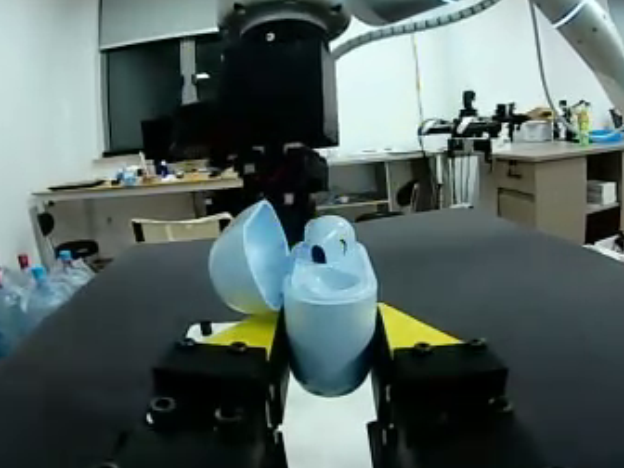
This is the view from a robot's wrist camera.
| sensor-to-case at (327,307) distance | 11.0 centimetres |
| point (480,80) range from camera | 273.4 centimetres |
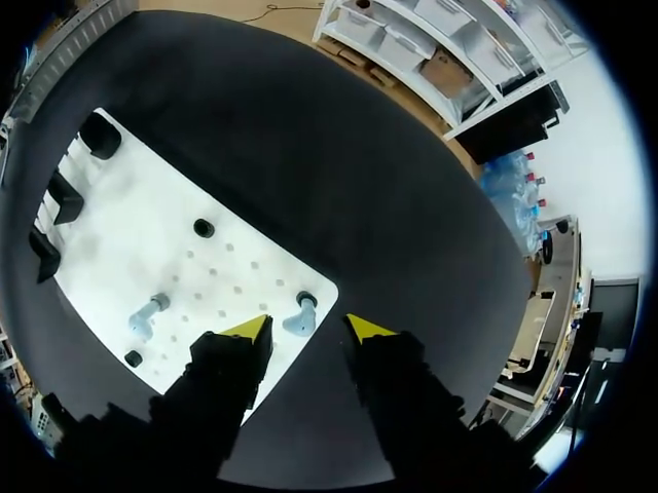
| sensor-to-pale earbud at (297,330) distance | 10.7 centimetres |
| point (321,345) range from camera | 15.0 centimetres |
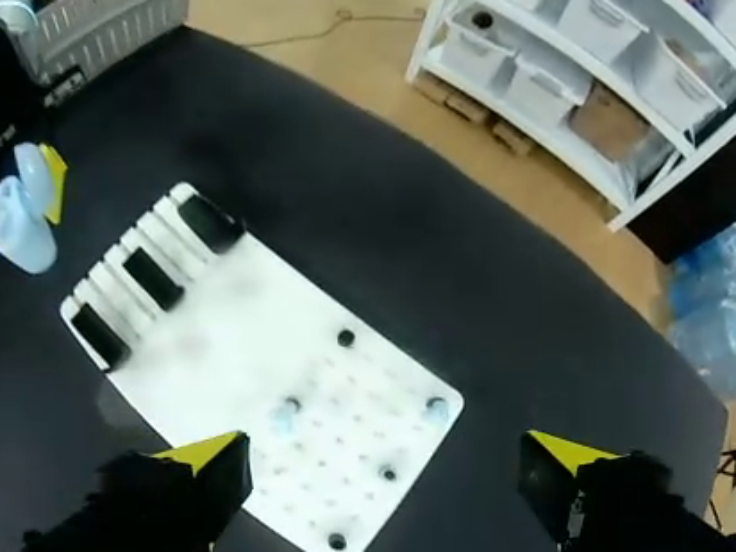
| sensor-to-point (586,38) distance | 95.4 centimetres |
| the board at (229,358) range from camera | 24.8 centimetres |
